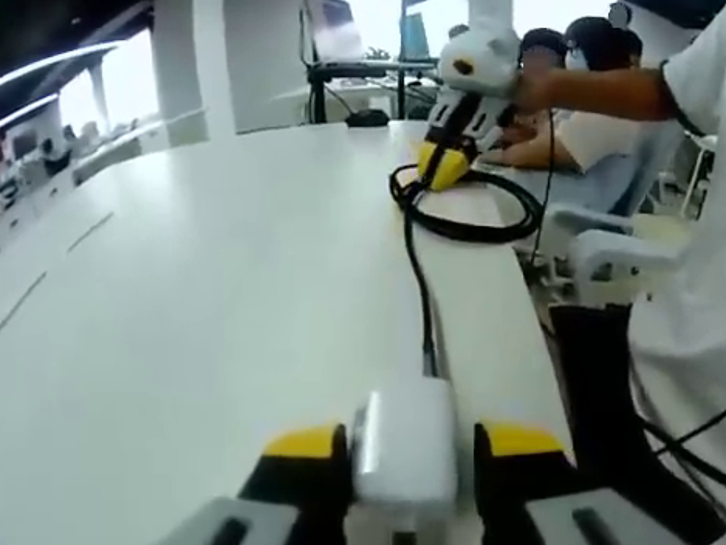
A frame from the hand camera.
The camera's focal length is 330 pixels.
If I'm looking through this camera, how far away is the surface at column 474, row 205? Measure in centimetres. 30.4
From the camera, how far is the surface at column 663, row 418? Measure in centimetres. 17.5
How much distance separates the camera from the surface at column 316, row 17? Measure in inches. 26.2
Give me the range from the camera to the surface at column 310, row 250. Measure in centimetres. 25.8
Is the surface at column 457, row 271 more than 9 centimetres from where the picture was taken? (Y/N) Y
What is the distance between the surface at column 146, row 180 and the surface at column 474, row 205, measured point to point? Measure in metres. 0.643
